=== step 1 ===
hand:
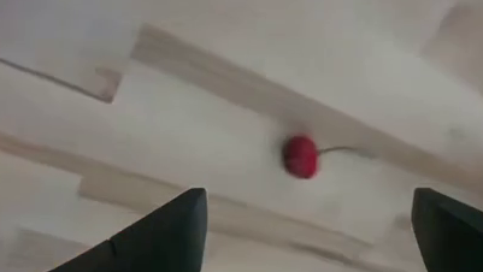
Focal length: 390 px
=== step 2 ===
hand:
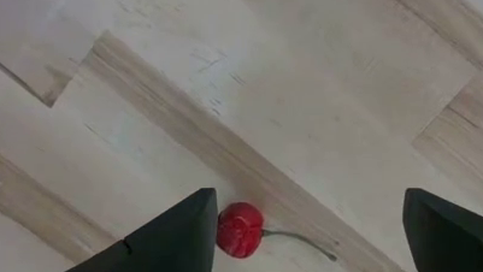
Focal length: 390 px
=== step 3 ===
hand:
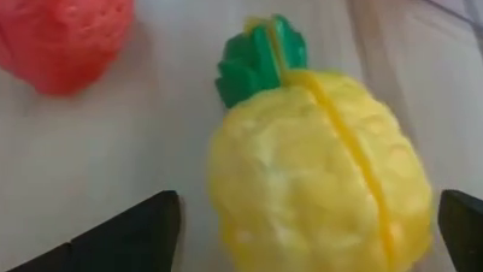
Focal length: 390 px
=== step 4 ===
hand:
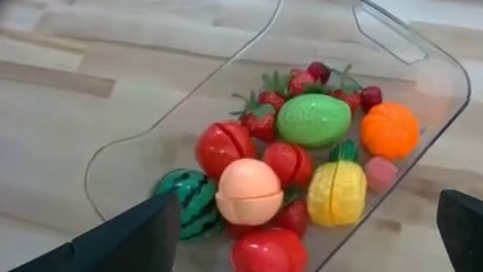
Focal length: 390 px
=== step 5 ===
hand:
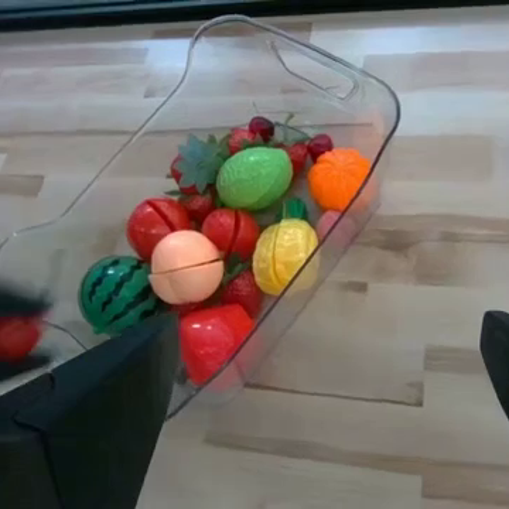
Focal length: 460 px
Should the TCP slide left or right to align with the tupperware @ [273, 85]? Left.
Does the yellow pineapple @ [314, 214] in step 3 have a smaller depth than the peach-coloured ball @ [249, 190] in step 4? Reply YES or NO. YES.
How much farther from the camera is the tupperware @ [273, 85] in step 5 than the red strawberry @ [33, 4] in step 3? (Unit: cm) 35.0 centimetres.
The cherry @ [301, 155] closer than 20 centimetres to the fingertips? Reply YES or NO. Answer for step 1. YES.
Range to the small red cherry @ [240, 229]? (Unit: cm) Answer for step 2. 15.9 centimetres.
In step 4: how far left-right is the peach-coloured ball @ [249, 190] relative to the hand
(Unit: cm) 3.7 centimetres to the left.
